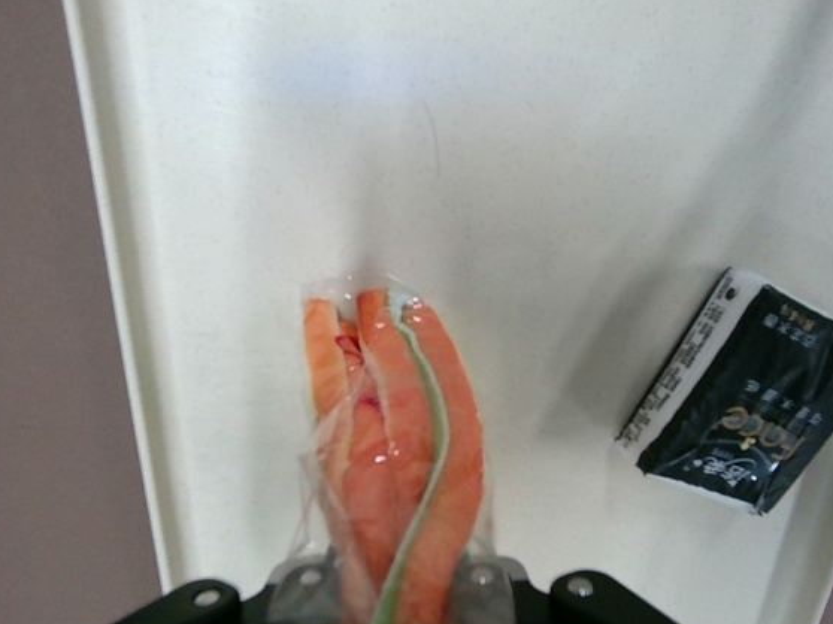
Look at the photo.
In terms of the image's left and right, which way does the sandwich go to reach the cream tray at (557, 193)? right
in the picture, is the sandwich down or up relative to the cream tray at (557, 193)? down
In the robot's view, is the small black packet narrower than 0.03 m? no
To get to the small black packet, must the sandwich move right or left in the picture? right
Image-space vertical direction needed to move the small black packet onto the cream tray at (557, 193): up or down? up
